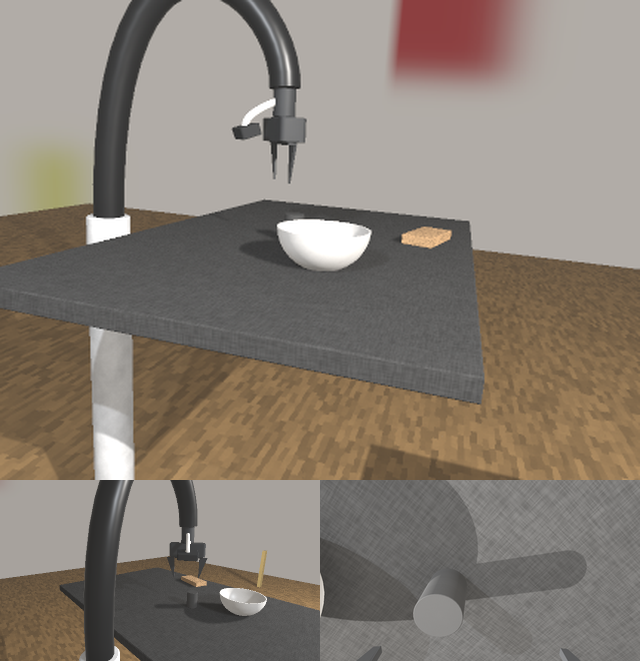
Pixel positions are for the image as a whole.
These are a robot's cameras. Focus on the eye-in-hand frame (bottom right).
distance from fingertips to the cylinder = 2.7 in
